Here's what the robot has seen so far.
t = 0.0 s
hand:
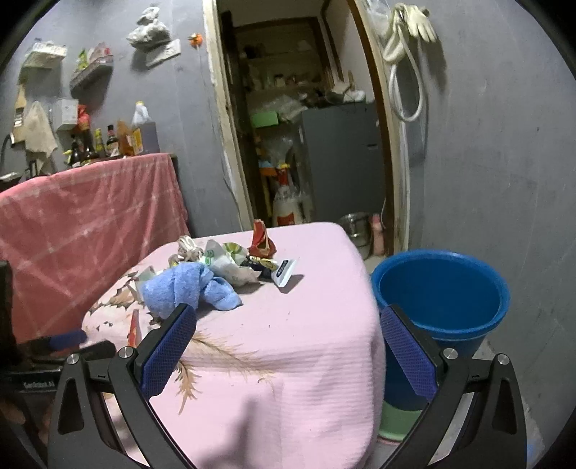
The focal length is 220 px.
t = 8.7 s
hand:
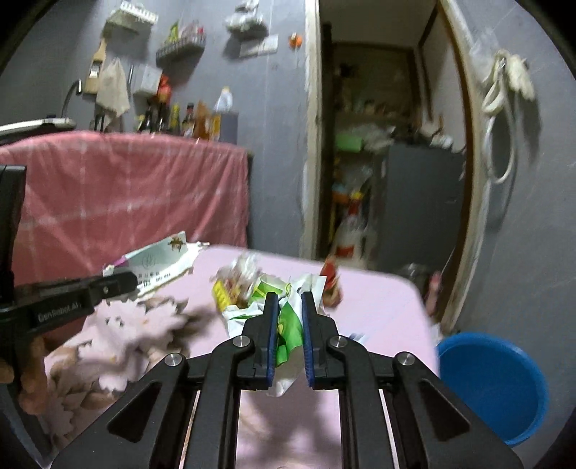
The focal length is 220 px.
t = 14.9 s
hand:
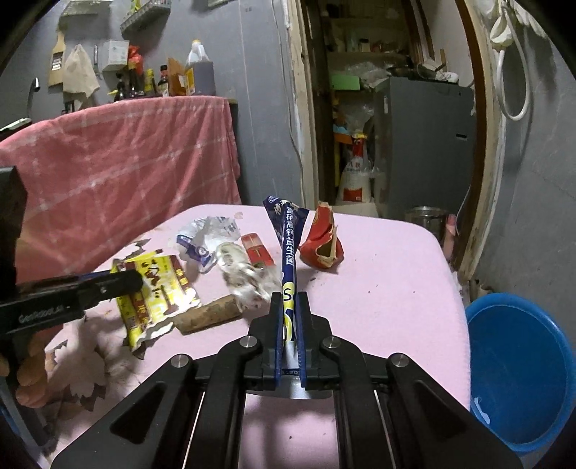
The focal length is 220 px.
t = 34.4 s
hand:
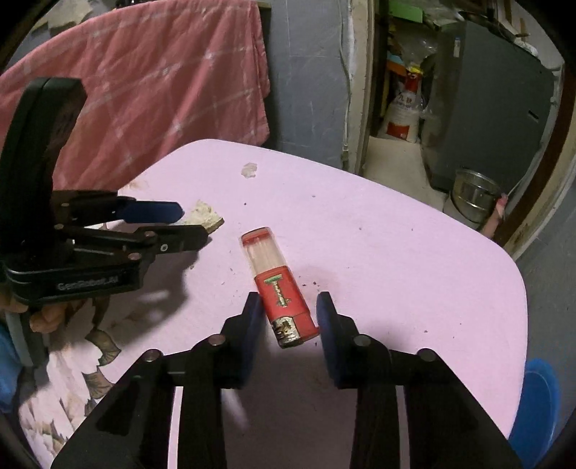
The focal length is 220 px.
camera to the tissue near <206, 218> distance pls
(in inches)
6.8 in
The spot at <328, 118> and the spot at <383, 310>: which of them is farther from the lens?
the spot at <328, 118>
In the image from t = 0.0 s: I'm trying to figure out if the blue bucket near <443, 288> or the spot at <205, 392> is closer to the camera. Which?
the spot at <205, 392>
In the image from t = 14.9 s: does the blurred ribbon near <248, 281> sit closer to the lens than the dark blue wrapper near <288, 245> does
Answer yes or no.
no
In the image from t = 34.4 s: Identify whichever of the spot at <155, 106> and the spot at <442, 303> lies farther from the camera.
the spot at <155, 106>
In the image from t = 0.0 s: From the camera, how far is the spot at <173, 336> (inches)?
3.2 in
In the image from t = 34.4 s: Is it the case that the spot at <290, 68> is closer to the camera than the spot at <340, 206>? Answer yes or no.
no
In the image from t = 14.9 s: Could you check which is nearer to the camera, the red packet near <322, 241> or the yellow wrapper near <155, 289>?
the yellow wrapper
